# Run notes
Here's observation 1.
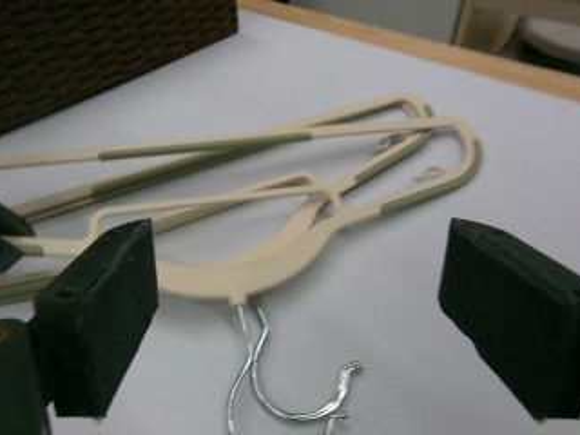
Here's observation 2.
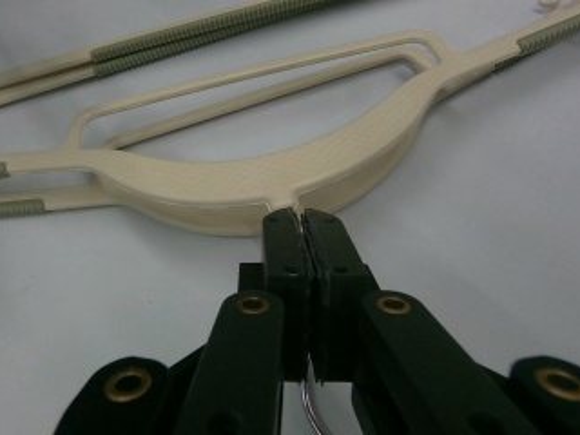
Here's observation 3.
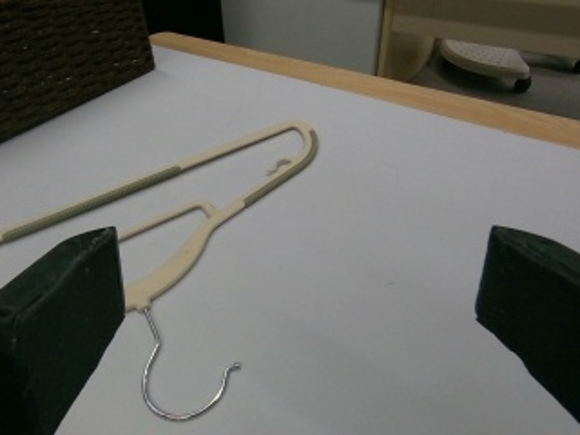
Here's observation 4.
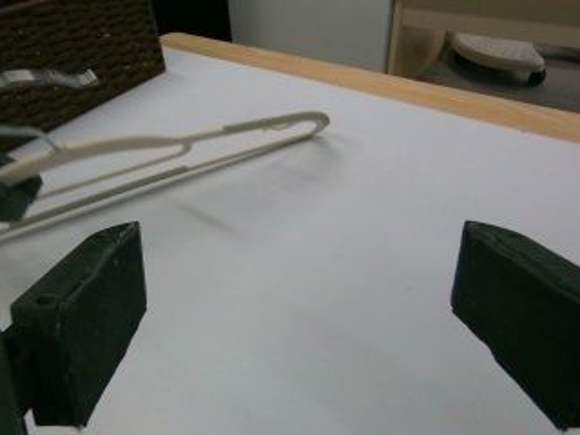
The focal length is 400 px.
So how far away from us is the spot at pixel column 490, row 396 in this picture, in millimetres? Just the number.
203
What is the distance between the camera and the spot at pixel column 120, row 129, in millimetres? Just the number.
419
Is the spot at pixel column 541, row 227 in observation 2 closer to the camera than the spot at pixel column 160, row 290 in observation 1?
Yes.
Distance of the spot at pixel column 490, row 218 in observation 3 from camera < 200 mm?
No.
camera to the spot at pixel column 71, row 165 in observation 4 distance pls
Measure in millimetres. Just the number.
373
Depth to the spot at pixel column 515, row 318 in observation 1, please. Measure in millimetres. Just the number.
79
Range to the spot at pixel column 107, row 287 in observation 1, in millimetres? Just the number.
71
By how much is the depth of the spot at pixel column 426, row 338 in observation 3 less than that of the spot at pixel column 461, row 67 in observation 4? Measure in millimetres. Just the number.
1608
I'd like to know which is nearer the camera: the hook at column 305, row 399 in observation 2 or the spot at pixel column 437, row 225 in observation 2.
hook at column 305, row 399 in observation 2
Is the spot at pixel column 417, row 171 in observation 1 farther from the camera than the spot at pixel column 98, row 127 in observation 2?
Yes.
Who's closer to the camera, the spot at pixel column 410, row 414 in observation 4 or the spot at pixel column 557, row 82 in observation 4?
spot at pixel column 410, row 414 in observation 4
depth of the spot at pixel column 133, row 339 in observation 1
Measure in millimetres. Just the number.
83
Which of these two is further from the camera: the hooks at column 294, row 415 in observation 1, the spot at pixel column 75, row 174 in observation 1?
spot at pixel column 75, row 174 in observation 1
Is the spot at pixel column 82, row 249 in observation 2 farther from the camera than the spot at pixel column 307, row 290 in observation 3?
No.
